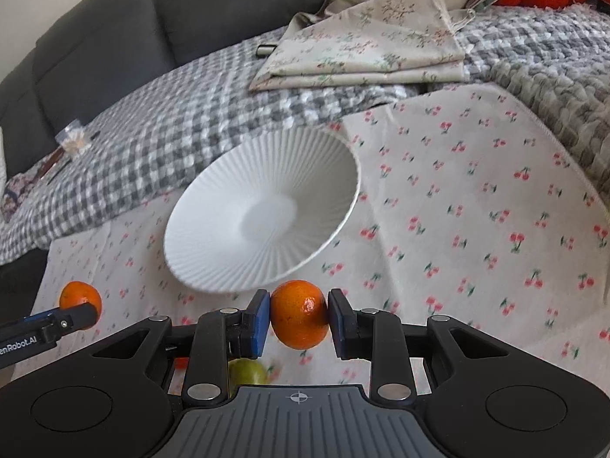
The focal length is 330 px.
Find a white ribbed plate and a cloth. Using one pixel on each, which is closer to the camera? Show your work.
White ribbed plate: pixel (269, 205), depth ≈ 36.3 cm
Cloth: pixel (467, 223), depth ≈ 25.3 cm
Compare the depths: 25.3 < 36.3
Answer: cloth
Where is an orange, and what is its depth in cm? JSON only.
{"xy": [298, 303], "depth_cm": 12.7}
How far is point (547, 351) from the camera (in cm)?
15.9
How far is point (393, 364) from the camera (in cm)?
6.7
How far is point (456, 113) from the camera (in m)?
0.329
